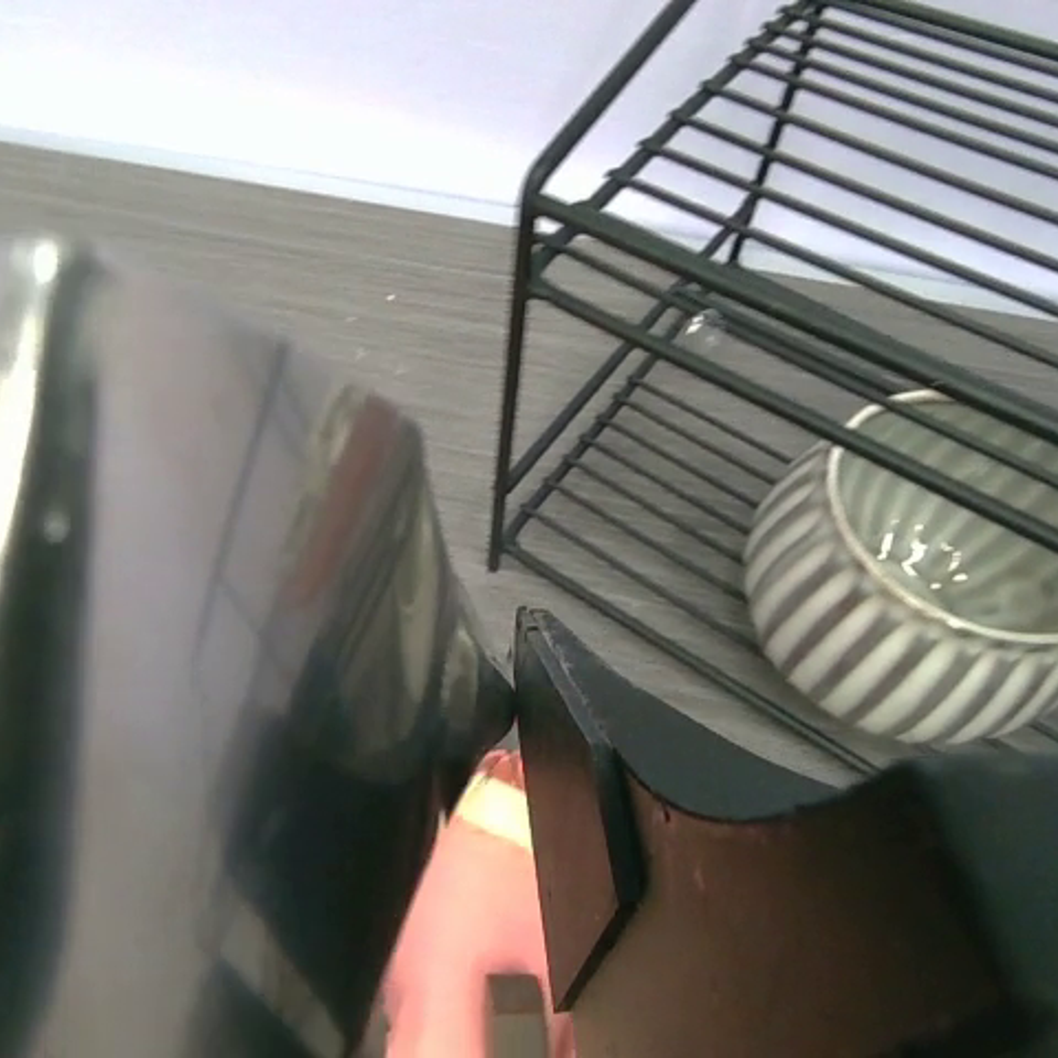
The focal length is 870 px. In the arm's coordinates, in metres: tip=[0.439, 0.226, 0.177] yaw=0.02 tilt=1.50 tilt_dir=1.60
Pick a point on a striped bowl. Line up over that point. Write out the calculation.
Striped bowl: pixel (931, 627)
Where the gripper would land: (428, 868)
Offset right in the picture ≈ 0.132 m
Offset up in the picture ≈ 0.036 m
Picture right, in the arm's axes = (cos(yaw), sin(yaw)) = (cos(0.02), sin(0.02)) = (1.000, 0.020)
Picture up, in the arm's axes = (-sin(yaw), cos(yaw)) = (-0.020, 1.000)
Move = offset right * picture right + offset up * picture up = 0.132 * (1.000, 0.020) + 0.036 * (-0.020, 1.000) = (0.131, 0.039) m
New position = tip + move = (0.439, 0.226) + (0.131, 0.039) = (0.570, 0.265) m
Distance to move = sqrt(0.131^2 + 0.039^2) = 0.137 m
Already lined up (within 0.02 m)? 0.137 >= 0.02, so no
